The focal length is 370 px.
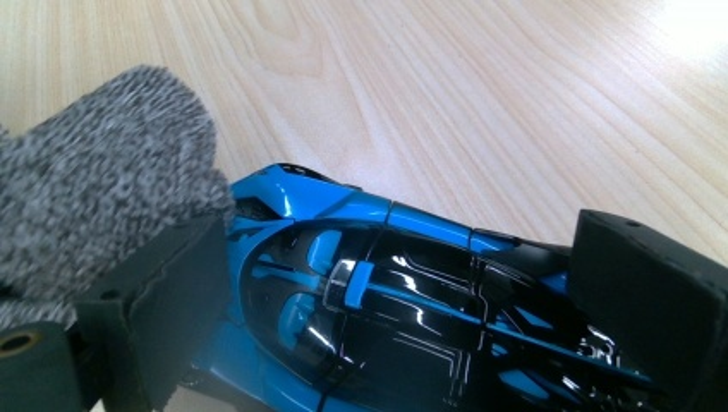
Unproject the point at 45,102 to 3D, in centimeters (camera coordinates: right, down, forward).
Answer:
(-13.9, -4.5, 16.2)

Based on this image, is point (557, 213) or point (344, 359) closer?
point (344, 359)

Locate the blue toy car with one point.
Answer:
(412, 290)

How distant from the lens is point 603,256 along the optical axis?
0.08 metres

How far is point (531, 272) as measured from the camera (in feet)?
0.31

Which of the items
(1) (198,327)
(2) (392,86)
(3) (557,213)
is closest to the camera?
(1) (198,327)

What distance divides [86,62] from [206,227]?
0.16 m

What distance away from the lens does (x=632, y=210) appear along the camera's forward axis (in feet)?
0.45

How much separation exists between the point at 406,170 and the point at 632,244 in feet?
0.28

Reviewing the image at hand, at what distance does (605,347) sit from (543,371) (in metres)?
0.01

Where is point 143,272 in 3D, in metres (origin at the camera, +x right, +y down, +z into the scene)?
(-0.036, 0.011, 0.060)

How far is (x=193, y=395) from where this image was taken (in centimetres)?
10.2

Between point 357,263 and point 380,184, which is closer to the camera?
point 357,263

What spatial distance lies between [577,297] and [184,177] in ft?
0.31

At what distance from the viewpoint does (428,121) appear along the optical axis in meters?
0.16

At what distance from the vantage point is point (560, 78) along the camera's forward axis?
0.568ft

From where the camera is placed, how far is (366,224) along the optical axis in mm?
106

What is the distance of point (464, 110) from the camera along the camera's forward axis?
0.531ft
